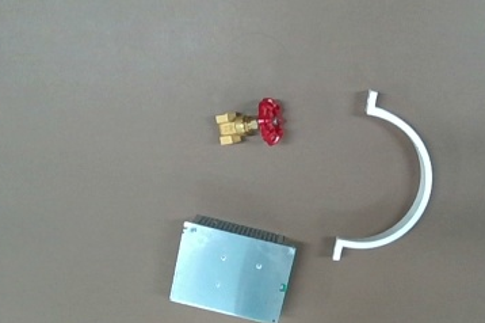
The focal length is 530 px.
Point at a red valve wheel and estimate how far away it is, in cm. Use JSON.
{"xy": [270, 118], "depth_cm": 56.8}
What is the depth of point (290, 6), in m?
0.585
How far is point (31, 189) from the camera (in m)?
0.635
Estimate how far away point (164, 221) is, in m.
0.636
